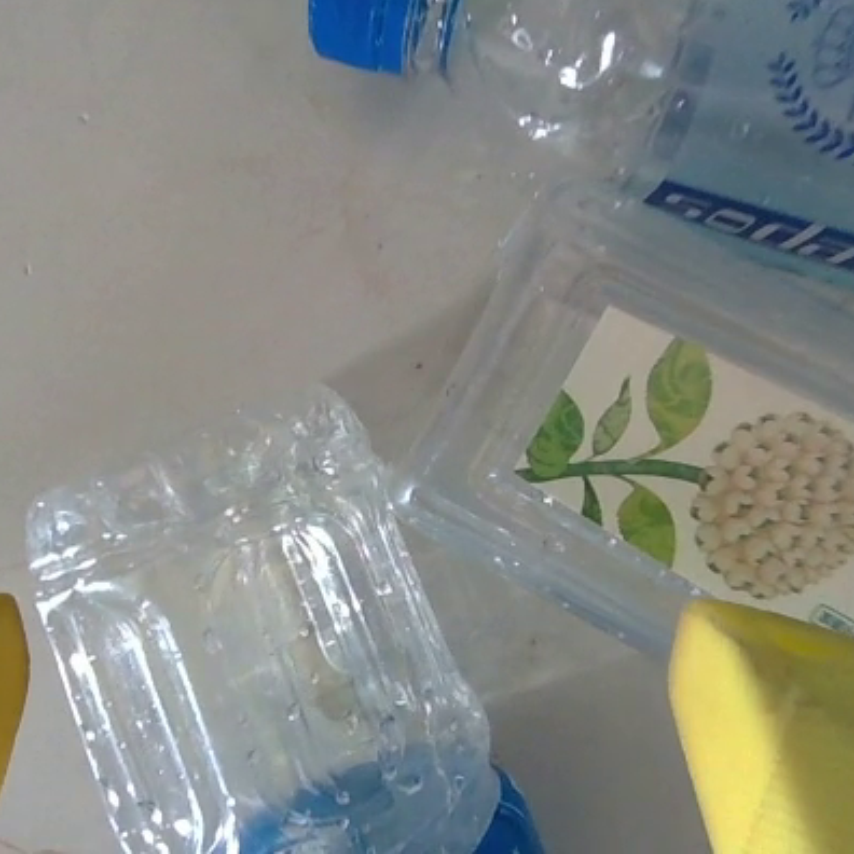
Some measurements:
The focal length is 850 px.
What lateral and vertical jog brings the TCP onto the line toward the flower card at (751,466)? I need it in centimeters. A rough figure will do.
Answer: right: 5 centimeters, up: 1 centimeter
How far in the gripper's pointing direction does the flower card at (751,466) lie beyond the fingertips? I need it in centimeters. A rough figure will do.
Answer: 2 centimeters
